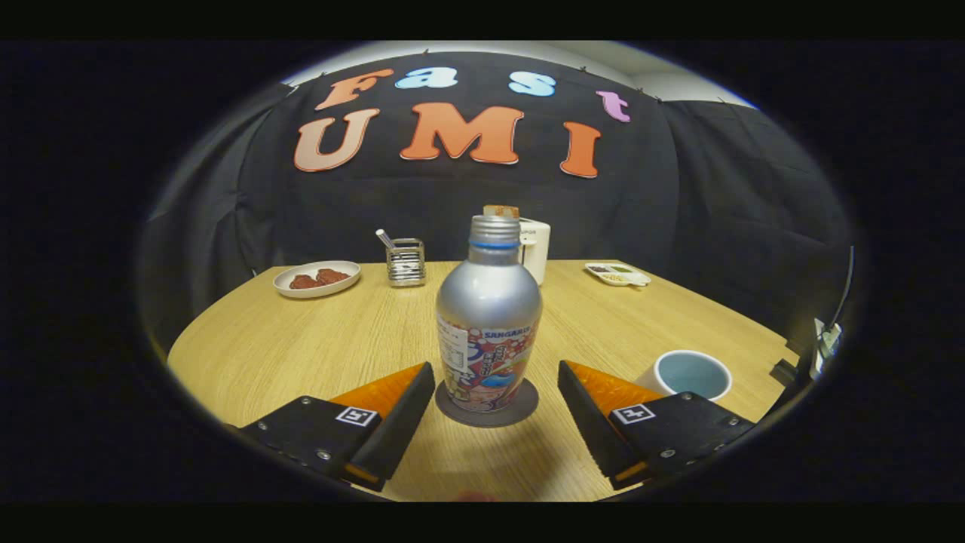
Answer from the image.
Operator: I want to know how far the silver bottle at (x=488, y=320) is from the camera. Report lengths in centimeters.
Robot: about 15.2 centimeters
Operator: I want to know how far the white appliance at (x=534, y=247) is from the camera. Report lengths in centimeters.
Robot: about 50.0 centimeters
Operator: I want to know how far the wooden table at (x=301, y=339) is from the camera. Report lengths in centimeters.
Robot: about 29.5 centimeters
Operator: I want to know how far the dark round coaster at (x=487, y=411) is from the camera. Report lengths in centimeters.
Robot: about 20.5 centimeters
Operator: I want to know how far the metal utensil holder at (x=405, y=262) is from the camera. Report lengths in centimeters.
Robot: about 52.5 centimeters
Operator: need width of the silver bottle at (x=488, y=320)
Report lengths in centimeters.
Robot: about 7.1 centimeters
